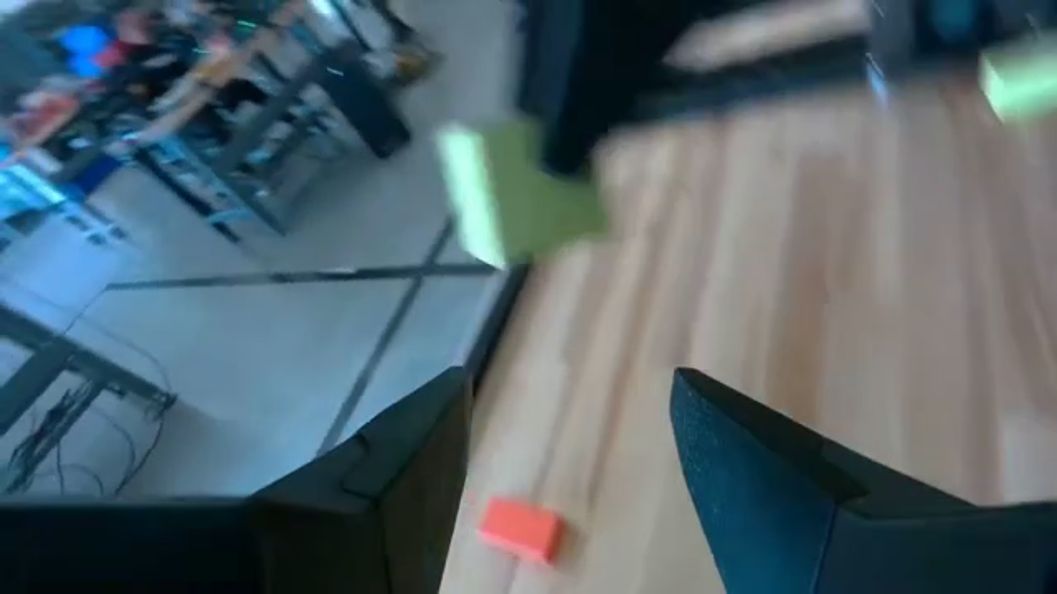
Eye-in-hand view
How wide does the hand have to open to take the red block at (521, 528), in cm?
3.5 cm

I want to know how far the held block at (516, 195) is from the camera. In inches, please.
5.0 in

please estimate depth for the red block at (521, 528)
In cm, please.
37.6 cm

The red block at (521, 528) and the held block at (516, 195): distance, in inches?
12.2 in

